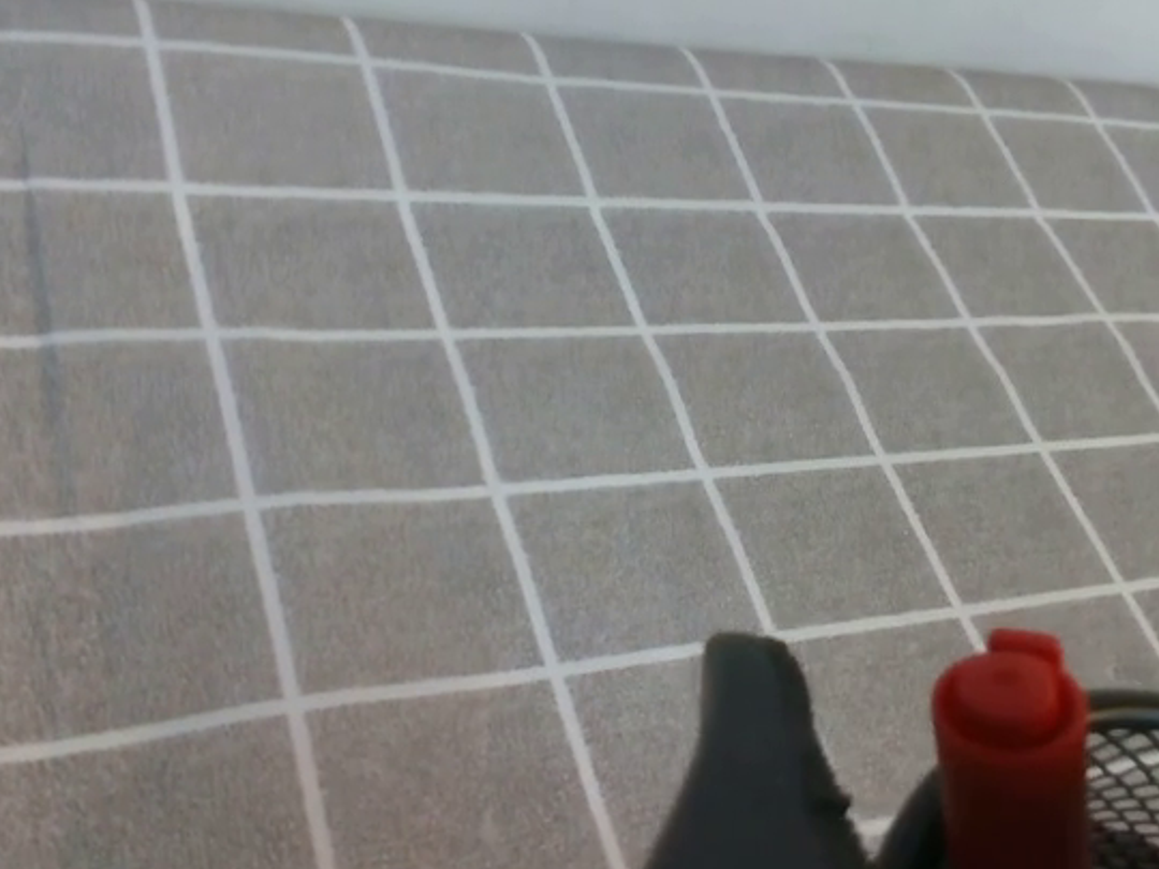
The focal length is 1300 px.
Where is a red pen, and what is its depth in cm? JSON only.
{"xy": [1007, 786], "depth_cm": 10.7}
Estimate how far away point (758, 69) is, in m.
0.368
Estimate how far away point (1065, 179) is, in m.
0.386
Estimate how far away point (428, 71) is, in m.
0.324
